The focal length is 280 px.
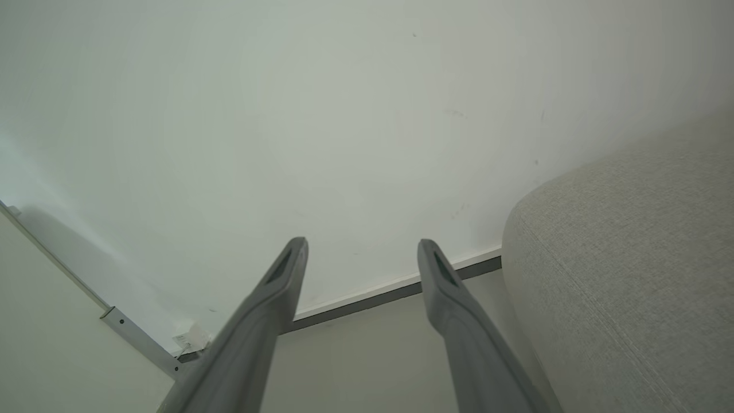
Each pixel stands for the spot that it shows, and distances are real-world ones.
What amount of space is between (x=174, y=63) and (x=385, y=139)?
46.7 centimetres

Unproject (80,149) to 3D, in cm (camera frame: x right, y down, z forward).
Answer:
(-71.7, -20.3, 67.7)

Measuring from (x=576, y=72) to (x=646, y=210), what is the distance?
1.345 feet

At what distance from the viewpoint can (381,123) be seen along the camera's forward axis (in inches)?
23.47

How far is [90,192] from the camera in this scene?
738 millimetres

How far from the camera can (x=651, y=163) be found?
29.4cm

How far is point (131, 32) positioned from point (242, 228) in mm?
477

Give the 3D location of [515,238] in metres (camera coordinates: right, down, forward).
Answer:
(0.216, 0.013, 0.393)

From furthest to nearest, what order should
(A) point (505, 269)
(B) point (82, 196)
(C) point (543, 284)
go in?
(B) point (82, 196)
(A) point (505, 269)
(C) point (543, 284)

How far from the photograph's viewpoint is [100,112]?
627mm

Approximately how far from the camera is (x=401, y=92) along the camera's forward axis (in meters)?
0.562

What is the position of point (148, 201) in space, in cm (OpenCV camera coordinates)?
(-57.6, -7.6, 73.7)

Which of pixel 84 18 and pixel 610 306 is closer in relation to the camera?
pixel 610 306

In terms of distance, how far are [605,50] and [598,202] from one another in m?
0.410

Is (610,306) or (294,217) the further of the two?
(294,217)

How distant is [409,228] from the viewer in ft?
2.370

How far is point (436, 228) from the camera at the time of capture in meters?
0.715

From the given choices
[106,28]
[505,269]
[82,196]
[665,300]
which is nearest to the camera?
[665,300]

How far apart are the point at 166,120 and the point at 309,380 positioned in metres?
0.740

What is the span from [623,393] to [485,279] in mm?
573

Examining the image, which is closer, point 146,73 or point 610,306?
point 610,306

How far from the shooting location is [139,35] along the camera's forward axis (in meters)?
0.542

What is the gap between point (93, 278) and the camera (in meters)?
0.905
